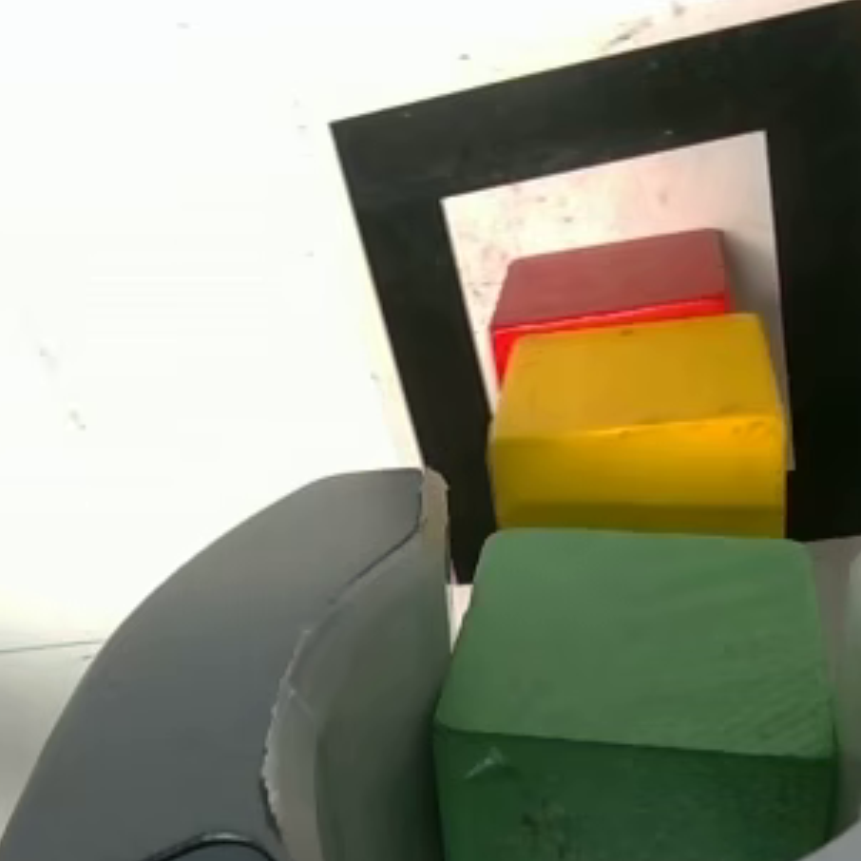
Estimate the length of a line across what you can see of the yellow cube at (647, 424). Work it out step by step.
True size: about 4.0 cm
Endpoints: (494, 424), (785, 424)
Size in the image = 785 - 494 = 291 px
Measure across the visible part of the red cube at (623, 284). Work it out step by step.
True size: about 4.5 cm
Endpoints: (492, 325), (724, 254)
Size in the image = sqrt((724 - 492)^2 + (325 - 254)^2) = 243 px
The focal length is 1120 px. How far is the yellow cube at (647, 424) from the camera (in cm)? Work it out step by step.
Depth = focal length * true size / size in the image = 1120 * 4.0 / 291 = 15.4 cm
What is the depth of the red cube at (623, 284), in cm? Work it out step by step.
Depth = focal length * true size / size in the image = 1120 * 4.5 / 243 = 20.7 cm
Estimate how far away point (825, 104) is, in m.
0.198
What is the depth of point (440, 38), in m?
0.202
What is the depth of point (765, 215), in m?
0.210
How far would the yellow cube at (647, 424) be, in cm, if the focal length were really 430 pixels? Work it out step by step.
Depth = focal length * true size / size in the image = 430 * 4.0 / 291 = 5.9 cm
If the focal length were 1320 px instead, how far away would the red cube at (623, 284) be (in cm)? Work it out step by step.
Depth = focal length * true size / size in the image = 1320 * 4.5 / 243 = 24.4 cm
